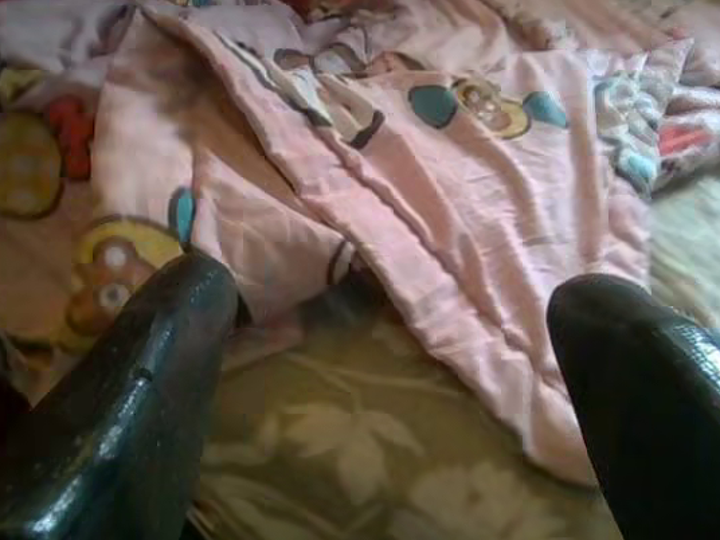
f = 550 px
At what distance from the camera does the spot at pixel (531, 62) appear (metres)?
Somewhere near 0.536 metres.
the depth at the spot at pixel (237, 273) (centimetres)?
28.7 centimetres or so.
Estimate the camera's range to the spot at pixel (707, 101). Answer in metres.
Roughly 0.598 metres.
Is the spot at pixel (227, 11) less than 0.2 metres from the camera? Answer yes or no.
No.
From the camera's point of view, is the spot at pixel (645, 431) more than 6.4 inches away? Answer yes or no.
No.
